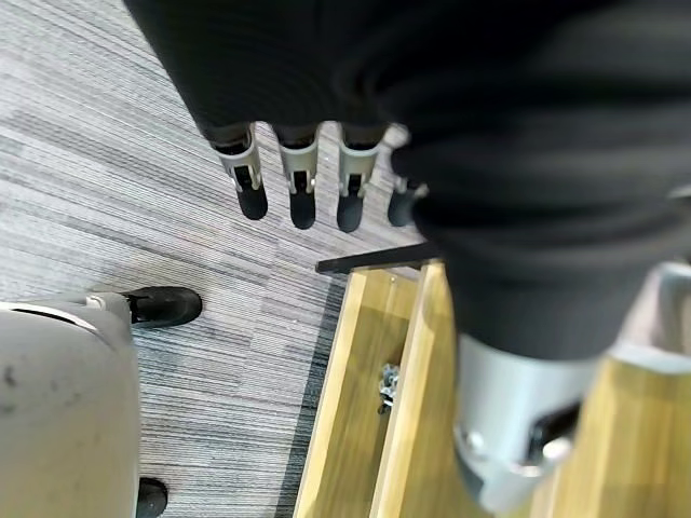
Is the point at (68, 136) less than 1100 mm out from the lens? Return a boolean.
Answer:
true
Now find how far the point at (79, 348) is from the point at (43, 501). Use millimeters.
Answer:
~83 mm
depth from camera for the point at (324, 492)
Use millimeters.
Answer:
~580 mm
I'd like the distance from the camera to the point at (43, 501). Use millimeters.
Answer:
~124 mm
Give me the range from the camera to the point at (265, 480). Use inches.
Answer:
~25.2 in
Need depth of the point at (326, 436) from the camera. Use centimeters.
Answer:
~58.8 cm
